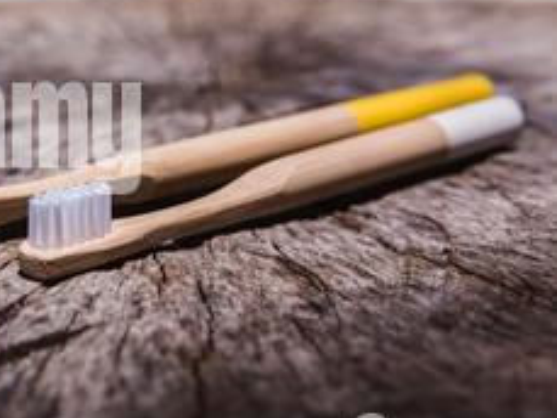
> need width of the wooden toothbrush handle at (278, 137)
Best guess: 1 cm.
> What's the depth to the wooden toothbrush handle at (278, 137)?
54 cm.
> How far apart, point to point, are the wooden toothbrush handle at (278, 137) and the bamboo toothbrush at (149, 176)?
Just about 4 cm.
